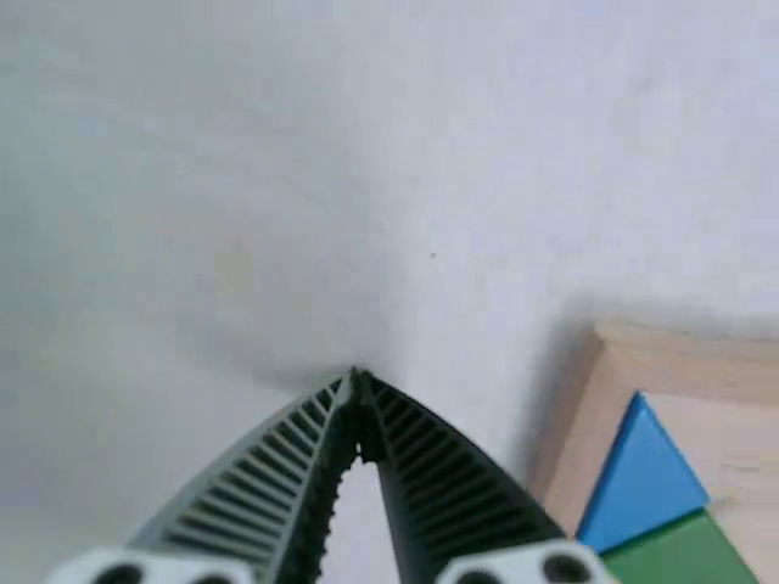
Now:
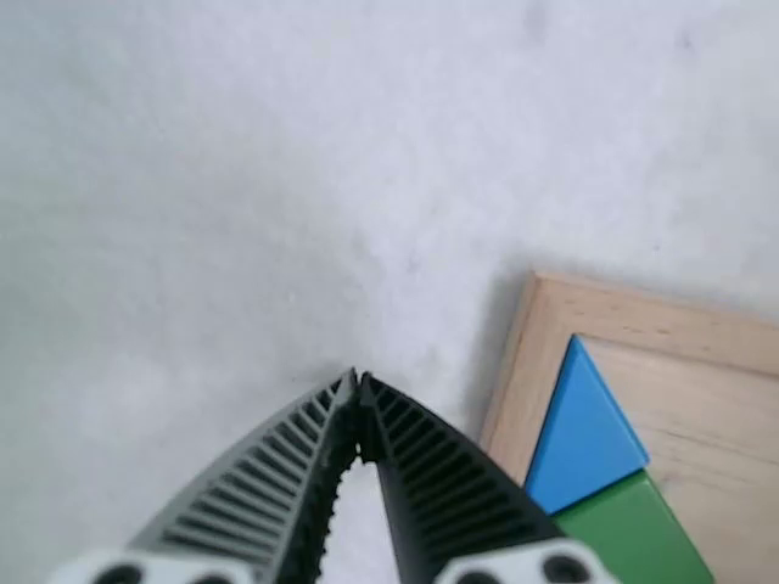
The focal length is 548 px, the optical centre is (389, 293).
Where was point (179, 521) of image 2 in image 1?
on the gripper
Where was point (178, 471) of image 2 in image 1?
hidden
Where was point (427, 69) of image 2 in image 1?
out of view
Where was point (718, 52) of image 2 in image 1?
out of view
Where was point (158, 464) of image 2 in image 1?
hidden
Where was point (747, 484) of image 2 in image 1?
out of view
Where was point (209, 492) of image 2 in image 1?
on the gripper
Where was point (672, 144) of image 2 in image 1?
out of view
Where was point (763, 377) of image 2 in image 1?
out of view
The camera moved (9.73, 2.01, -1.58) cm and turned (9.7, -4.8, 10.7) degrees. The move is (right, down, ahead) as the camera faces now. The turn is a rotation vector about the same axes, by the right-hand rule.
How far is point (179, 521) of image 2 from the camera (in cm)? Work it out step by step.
Match in image 1: it moves with the camera, so can't triangulate
Depth ≈ 8.1 cm
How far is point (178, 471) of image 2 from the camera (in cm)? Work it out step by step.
Match in image 1: hidden, so can't triangulate
Depth ≈ 12.9 cm
